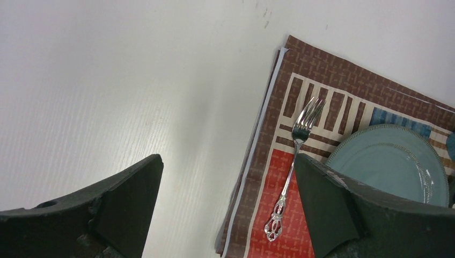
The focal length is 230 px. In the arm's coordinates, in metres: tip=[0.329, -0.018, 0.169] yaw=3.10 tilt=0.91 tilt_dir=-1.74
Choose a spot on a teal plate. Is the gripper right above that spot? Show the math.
Teal plate: pixel (386, 156)
Where the gripper would land: (209, 146)
Offset right in the picture ≈ 0.258 m
Offset up in the picture ≈ -0.019 m
Picture right, in the arm's axes = (cos(yaw), sin(yaw)) = (cos(3.10), sin(3.10)) = (-0.999, 0.042)
Picture up, in the arm's axes = (-sin(yaw), cos(yaw)) = (-0.042, -0.999)
Move = offset right · picture right + offset up · picture up = 0.258 · (-0.999, 0.042) + (-0.019) · (-0.042, -0.999) = (-0.257, 0.030) m
Target = tip + move = (0.329, -0.018) + (-0.257, 0.030) = (0.072, 0.012) m
Length of the move = √((-0.257)² + 0.030²) = 0.259 m
Lined up (within 0.02 m)? 0.259 ≥ 0.02, so no
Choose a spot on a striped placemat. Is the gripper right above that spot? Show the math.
Striped placemat: pixel (368, 100)
Where the gripper would land: (209, 146)
Offset right in the picture ≈ 0.235 m
Offset up in the picture ≈ 0.063 m
Picture right, in the arm's axes = (cos(yaw), sin(yaw)) = (cos(3.10), sin(3.10)) = (-0.999, 0.042)
Picture up, in the arm's axes = (-sin(yaw), cos(yaw)) = (-0.042, -0.999)
Move = offset right · picture right + offset up · picture up = 0.235 · (-0.999, 0.042) + 0.063 · (-0.042, -0.999) = (-0.237, -0.053) m
Target = tip + move = (0.329, -0.018) + (-0.237, -0.053) = (0.092, -0.071) m
Length of the move = √((-0.237)² + (-0.053)²) = 0.243 m
Lined up (within 0.02 m)? 0.243 ≥ 0.02, so no
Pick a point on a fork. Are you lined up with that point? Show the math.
Fork: pixel (312, 111)
Where the gripper would land: (209, 146)
Offset right in the picture ≈ 0.142 m
Offset up in the picture ≈ 0.046 m
Picture right, in the arm's axes = (cos(yaw), sin(yaw)) = (cos(3.10), sin(3.10)) = (-0.999, 0.042)
Picture up, in the arm's axes = (-sin(yaw), cos(yaw)) = (-0.042, -0.999)
Move = offset right · picture right + offset up · picture up = 0.142 · (-0.999, 0.042) + 0.046 · (-0.042, -0.999) = (-0.144, -0.040) m
Target = tip + move = (0.329, -0.018) + (-0.144, -0.040) = (0.185, -0.058) m
Length of the move = √((-0.144)² + (-0.040)²) = 0.149 m
Lined up (within 0.02 m)? 0.149 ≥ 0.02, so no
